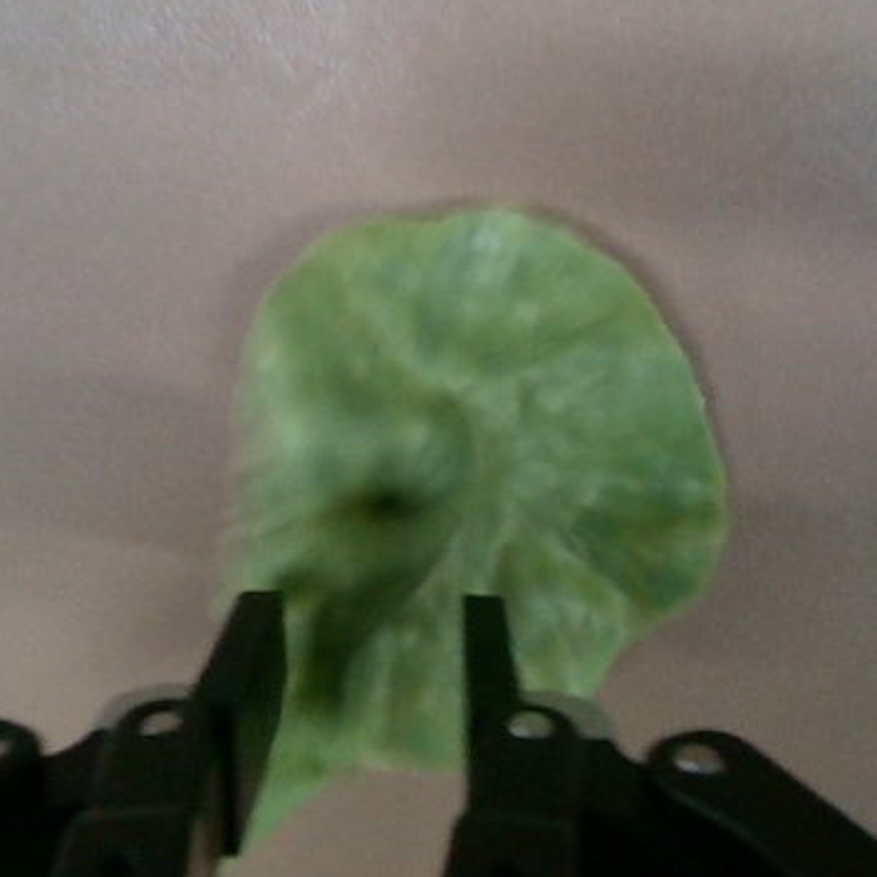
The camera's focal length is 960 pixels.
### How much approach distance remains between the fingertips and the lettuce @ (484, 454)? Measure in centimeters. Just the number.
2.1

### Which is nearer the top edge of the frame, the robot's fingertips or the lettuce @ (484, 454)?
the lettuce @ (484, 454)

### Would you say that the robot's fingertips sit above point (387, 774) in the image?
yes

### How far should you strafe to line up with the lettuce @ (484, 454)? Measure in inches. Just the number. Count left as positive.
-0.8

